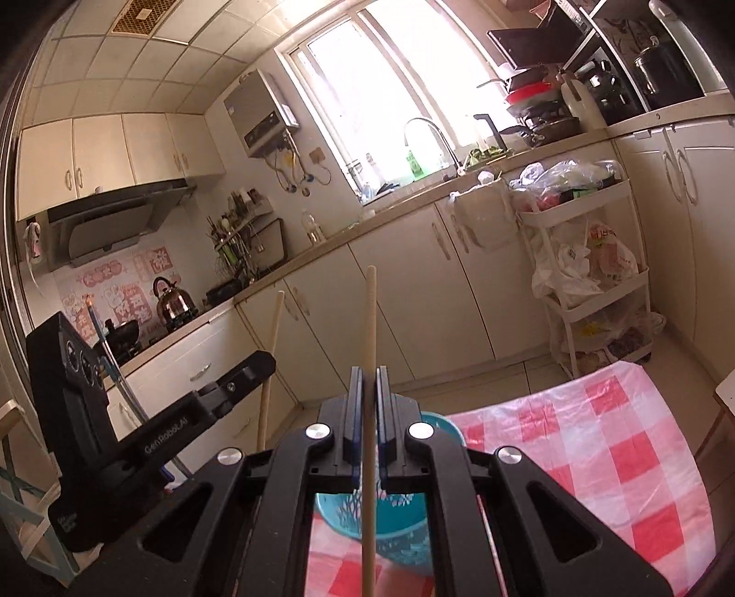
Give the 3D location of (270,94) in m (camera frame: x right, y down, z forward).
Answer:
(-0.590, -1.268, 1.249)

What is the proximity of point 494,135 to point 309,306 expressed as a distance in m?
1.210

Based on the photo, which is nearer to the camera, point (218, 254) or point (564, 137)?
point (564, 137)

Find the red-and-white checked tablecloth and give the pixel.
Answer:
(620,459)

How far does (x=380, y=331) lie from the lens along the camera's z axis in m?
1.203

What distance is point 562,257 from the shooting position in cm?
63.7

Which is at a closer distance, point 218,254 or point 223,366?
point 223,366

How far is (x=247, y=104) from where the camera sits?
130.8 centimetres

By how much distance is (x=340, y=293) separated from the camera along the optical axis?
1189 millimetres

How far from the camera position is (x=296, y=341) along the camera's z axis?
1378 mm

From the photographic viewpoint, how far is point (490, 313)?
3.313 feet

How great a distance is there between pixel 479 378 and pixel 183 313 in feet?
5.061

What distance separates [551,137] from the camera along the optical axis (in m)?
0.700

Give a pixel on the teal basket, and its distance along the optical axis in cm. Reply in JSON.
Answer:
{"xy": [404, 542], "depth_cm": 14.5}

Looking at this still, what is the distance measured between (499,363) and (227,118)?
233.1 centimetres

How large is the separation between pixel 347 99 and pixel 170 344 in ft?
5.416

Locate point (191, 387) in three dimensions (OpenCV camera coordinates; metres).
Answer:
(-0.791, 0.356, 1.038)

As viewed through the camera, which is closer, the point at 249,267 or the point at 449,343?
the point at 449,343

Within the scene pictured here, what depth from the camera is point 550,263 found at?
65.3cm
